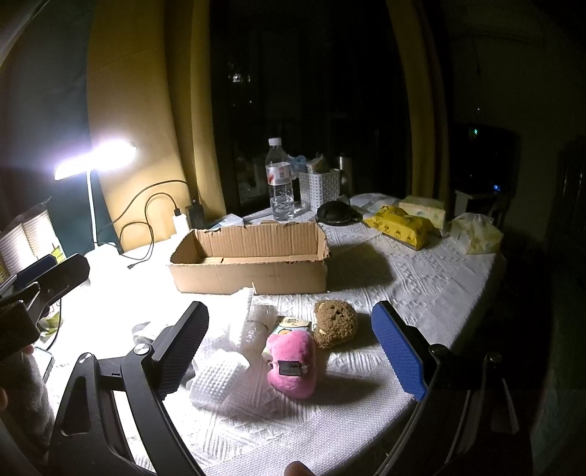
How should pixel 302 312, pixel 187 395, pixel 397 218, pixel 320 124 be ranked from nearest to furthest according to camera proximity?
1. pixel 187 395
2. pixel 302 312
3. pixel 397 218
4. pixel 320 124

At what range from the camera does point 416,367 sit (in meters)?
0.06

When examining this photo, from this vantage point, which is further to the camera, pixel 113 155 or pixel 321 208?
pixel 321 208

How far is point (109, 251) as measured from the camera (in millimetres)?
374

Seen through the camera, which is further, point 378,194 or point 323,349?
point 378,194

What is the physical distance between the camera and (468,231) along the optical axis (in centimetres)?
38.7

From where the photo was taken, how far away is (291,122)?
2.201 feet

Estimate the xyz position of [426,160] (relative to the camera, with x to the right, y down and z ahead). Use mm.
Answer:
(560, -326, 765)

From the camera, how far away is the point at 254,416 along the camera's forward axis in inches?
6.96

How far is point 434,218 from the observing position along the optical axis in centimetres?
44.9

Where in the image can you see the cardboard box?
(253, 263)

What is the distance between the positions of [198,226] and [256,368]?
38.3 centimetres

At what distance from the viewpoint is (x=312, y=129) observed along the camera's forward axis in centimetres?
71.2

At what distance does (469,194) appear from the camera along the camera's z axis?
862 mm

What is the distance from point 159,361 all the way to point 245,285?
0.925ft

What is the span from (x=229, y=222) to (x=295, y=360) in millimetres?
446

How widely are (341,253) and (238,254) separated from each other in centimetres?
20.8

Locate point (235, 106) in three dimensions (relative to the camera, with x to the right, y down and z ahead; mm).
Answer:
(-163, -397, 575)
